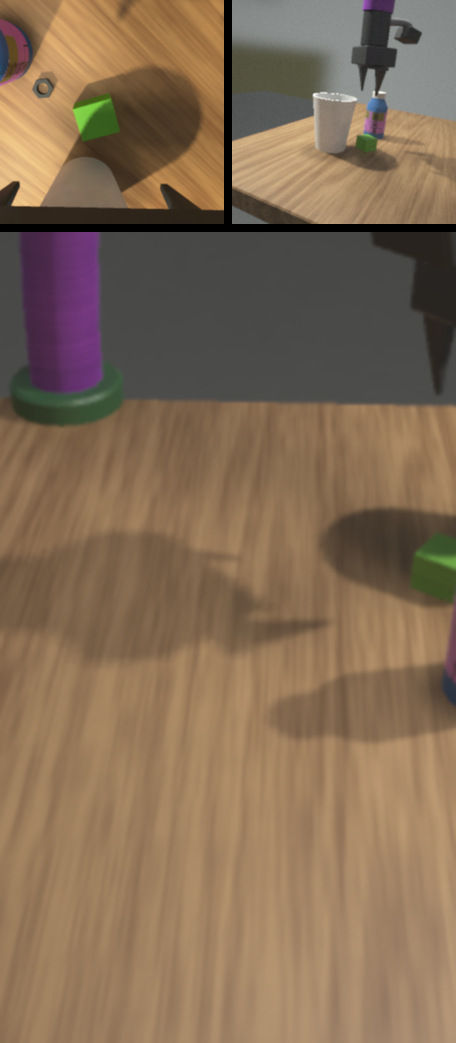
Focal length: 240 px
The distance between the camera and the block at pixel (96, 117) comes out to 20.1cm.
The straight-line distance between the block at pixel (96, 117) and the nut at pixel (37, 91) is 5.8cm.
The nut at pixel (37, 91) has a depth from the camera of 21.1cm.
